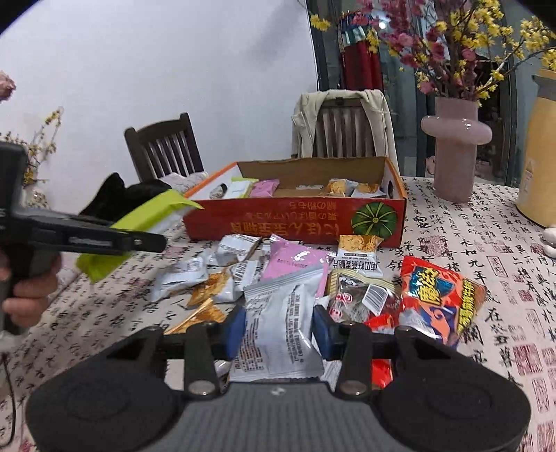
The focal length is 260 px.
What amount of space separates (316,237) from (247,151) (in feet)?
5.464

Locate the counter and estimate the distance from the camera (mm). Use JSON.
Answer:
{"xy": [487, 243], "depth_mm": 287}

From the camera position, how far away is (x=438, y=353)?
6.7 centimetres

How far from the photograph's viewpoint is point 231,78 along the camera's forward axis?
5.005 ft

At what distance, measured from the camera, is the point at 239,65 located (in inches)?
57.89

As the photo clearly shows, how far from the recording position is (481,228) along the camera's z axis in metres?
0.322

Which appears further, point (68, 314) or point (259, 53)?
point (259, 53)

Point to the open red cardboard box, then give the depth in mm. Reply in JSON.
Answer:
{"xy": [295, 218], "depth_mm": 329}

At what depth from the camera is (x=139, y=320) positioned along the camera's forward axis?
25.9 cm

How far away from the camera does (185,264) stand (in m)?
0.313

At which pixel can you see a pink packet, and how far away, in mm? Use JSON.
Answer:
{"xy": [292, 261], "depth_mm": 263}

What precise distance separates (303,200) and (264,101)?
5.413ft

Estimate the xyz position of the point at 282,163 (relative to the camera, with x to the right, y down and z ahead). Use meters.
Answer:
(0.007, -0.182, 0.517)

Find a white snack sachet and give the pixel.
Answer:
(278,323)

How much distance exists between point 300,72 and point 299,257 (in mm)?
1762

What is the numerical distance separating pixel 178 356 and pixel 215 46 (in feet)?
6.098

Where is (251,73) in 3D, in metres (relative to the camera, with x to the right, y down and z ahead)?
(-0.198, -1.249, 1.507)

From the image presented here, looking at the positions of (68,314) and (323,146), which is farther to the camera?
(323,146)

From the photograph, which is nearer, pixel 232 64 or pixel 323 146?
pixel 323 146

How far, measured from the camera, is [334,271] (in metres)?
0.264

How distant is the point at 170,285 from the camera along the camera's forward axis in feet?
0.954

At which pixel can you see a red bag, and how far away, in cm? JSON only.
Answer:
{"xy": [438, 295], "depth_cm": 19.9}
